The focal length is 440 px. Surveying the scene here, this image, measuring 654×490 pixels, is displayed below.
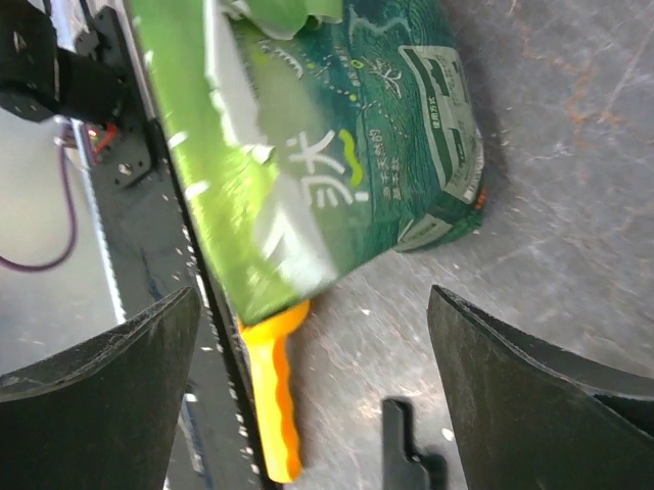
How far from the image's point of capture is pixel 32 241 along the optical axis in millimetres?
548

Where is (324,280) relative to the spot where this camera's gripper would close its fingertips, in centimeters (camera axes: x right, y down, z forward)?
(0.4, -0.7, -0.9)

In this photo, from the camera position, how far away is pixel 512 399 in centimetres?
8.7

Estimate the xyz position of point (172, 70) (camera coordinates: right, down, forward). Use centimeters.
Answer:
(-5.3, -6.0, 15.0)

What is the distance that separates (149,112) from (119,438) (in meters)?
0.42

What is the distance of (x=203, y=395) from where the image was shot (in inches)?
15.84

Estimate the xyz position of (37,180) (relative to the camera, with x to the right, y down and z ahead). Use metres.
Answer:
(-0.366, -0.082, 0.544)

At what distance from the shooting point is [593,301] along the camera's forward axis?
257 mm

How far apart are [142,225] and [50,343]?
0.22 m

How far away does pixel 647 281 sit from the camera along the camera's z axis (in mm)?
245

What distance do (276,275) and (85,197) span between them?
1.451ft

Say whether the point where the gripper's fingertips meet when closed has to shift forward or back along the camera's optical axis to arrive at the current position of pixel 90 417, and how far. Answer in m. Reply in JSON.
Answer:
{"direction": "back", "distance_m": 0.071}

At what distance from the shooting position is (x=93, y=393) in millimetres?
79

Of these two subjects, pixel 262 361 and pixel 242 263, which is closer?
pixel 242 263

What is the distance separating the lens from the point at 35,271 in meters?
0.53

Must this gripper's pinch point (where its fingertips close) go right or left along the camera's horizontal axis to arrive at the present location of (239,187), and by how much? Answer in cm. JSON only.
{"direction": "left", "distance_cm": 2.3}

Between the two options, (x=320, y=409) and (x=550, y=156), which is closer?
(x=550, y=156)

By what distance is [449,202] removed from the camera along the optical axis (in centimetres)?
22.7

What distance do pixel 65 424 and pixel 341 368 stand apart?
27.8cm

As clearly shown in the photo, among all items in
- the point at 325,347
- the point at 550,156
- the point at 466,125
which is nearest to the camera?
the point at 466,125

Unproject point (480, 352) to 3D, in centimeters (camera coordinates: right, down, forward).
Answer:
(3.6, 2.5, 10.3)

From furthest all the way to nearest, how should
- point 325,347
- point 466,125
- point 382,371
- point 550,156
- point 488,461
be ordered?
point 325,347 > point 382,371 > point 550,156 > point 466,125 > point 488,461

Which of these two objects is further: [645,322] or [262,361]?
[262,361]

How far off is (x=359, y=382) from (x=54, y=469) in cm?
27.8

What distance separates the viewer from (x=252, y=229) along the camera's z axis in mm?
141

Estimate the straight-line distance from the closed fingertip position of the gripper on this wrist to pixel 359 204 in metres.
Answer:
0.04

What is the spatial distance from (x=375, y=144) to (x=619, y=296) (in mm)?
177
